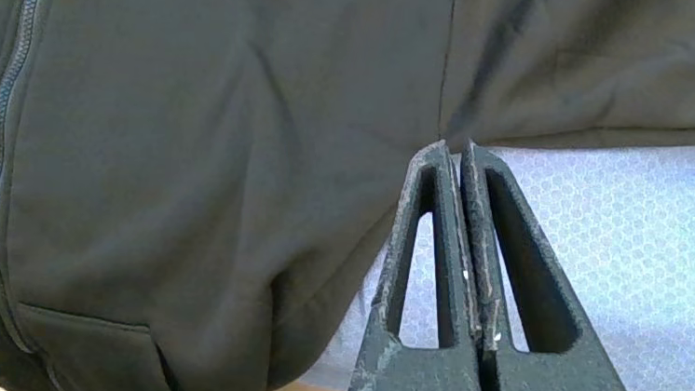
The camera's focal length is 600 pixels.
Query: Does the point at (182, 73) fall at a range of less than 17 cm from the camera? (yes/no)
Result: no
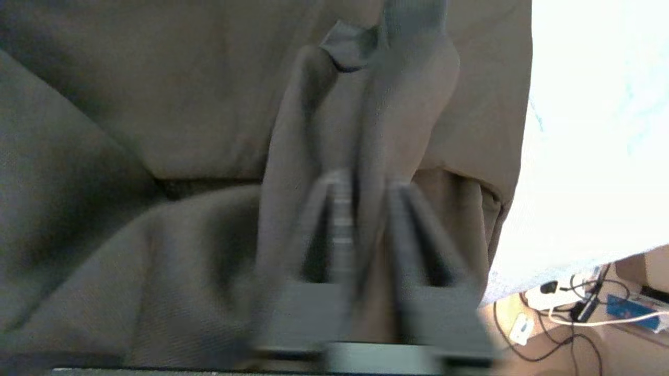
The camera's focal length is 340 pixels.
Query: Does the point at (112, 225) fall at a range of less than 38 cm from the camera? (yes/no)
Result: yes
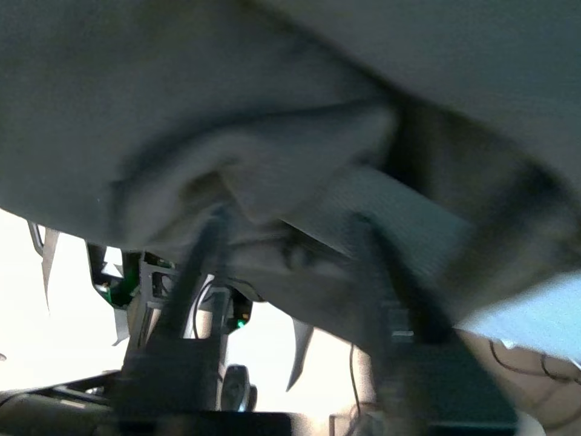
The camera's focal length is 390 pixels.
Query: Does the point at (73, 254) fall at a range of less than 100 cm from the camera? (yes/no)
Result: yes
